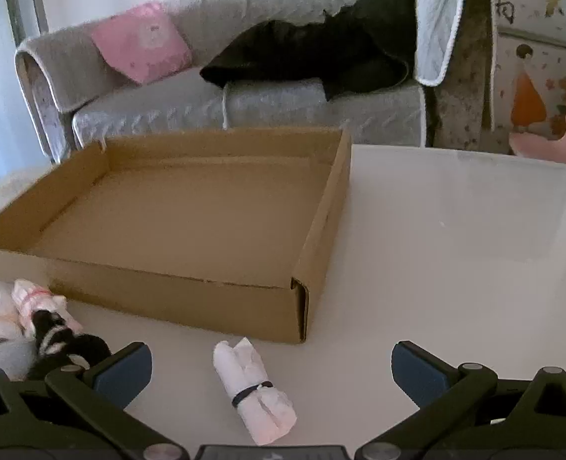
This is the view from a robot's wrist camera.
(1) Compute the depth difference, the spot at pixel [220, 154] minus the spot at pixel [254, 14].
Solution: -963 mm
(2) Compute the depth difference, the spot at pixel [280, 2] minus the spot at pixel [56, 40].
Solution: 266 mm
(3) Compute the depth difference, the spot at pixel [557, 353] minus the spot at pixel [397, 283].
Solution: -70 mm
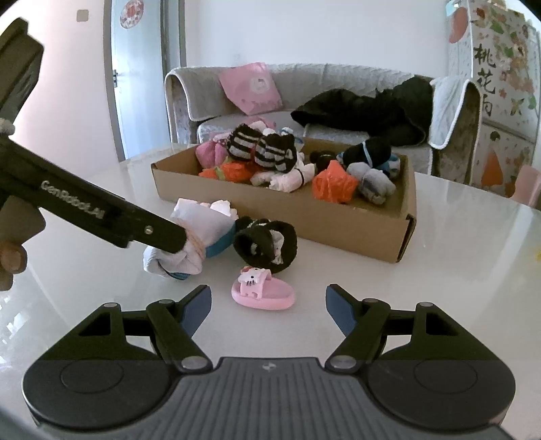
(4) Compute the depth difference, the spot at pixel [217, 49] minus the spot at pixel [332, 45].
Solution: 262 mm
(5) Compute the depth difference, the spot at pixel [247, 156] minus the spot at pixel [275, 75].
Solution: -1161 mm
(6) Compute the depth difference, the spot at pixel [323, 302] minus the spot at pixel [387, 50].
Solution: -1017 mm
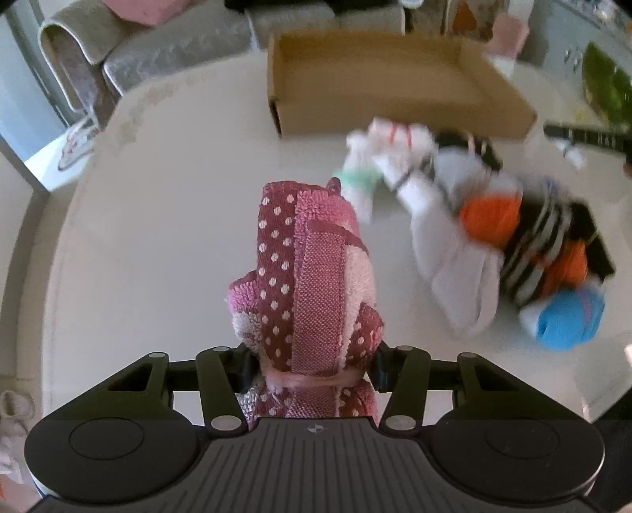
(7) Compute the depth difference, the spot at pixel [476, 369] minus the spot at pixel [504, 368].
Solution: -110 mm
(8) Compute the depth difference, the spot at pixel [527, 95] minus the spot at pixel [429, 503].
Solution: 332 mm
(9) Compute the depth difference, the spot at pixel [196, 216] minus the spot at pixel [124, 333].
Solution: 46 mm
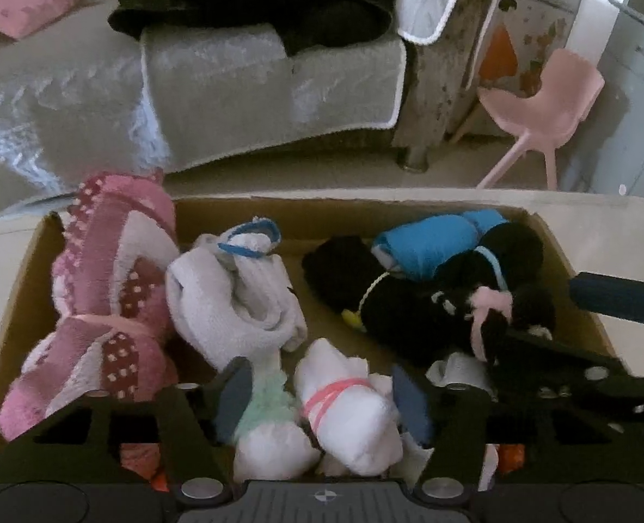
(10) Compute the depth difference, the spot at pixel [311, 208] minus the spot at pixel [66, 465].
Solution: 184 mm
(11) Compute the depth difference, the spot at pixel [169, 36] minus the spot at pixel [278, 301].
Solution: 564 mm
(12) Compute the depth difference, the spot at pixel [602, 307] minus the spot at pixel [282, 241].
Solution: -100 mm
